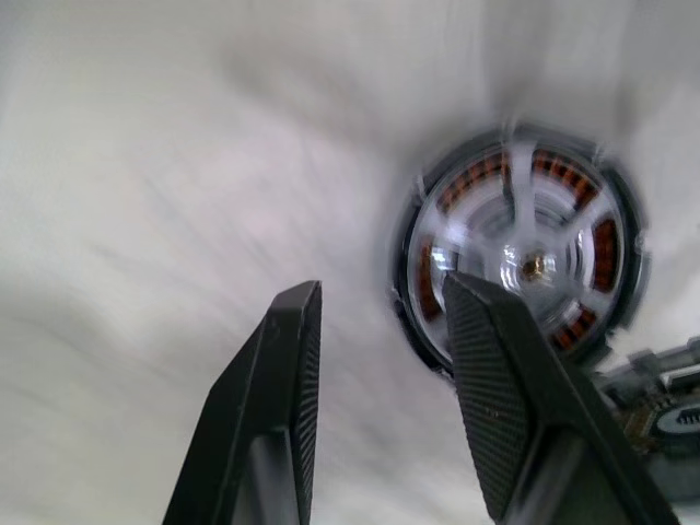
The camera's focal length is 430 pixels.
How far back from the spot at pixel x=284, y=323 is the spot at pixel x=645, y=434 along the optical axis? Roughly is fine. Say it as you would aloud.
Five centimetres.

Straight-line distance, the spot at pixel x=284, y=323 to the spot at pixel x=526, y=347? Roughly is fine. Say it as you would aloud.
Four centimetres.

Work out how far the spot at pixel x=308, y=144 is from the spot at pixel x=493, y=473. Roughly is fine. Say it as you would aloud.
Fifteen centimetres.

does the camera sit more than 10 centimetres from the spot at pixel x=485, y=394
No.

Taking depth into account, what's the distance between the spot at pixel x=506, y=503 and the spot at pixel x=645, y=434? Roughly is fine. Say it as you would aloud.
Eight centimetres.

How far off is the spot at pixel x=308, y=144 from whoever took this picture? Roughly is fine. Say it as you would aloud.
Eighteen centimetres.

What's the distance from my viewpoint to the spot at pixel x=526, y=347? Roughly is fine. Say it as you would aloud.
Seven centimetres.

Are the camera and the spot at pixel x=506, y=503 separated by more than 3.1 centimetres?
Yes.

